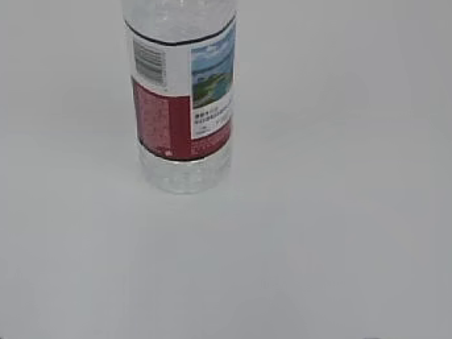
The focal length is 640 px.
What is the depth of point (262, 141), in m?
0.459
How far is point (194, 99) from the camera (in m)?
0.365
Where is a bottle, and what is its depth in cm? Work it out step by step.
Location: (179, 66)
Opposite edges: (131, 63), (235, 63)
Apparent size = 235 - 131 = 104 px
Real size ≈ 5.8 cm
Depth = focal length × real size / apparent size = 640 × 5.8 / 104 = 35.7 cm
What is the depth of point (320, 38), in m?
0.524
